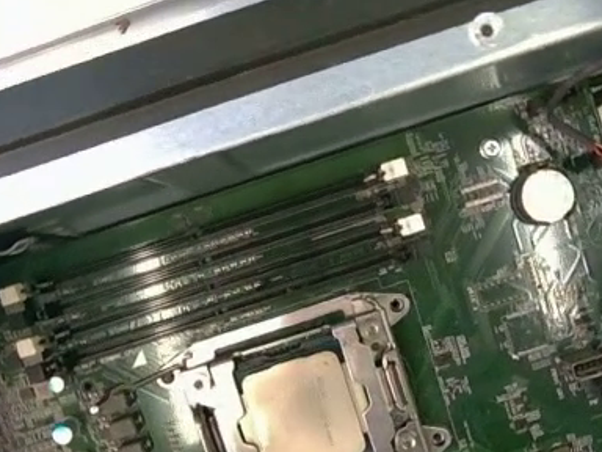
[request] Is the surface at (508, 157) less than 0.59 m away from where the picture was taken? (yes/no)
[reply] yes
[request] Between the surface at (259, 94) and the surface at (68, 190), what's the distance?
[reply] 3.2 cm
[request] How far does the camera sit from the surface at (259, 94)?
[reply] 9.4 cm
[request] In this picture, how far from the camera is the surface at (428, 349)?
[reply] 24.5 cm
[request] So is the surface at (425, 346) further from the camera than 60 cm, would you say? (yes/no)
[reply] no
